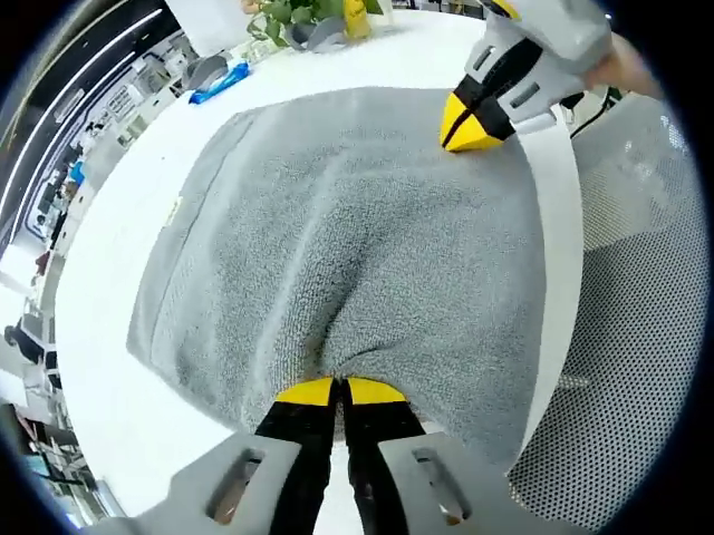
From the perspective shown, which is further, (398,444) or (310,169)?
(310,169)

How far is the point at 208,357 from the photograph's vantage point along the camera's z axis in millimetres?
180

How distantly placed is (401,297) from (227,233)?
0.623 ft

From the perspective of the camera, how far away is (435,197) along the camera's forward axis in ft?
0.64

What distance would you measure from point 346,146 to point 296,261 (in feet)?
0.48

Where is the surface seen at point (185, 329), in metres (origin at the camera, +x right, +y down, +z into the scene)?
(-0.168, 0.061, 0.197)

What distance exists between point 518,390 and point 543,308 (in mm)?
61

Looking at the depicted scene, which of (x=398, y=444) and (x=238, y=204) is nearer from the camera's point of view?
(x=398, y=444)

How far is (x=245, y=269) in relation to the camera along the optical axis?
20.6 centimetres

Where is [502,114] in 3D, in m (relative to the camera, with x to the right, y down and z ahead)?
(0.100, -0.101, 0.102)

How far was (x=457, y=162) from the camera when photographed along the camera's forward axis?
0.652 ft

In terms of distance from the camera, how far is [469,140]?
0.14 m

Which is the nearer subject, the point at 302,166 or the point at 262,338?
the point at 262,338

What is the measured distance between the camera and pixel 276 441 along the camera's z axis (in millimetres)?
77

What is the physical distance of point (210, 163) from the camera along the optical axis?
0.30m

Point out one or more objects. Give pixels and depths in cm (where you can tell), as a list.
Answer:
- grey terry towel [335, 223]: 19.3 cm
- black mesh chair [636, 334]
- white table [123, 256]
- potted plant [296, 18]
- blue packet [220, 83]

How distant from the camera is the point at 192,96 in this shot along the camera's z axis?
37.4 centimetres

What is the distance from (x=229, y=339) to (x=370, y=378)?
12.6 centimetres
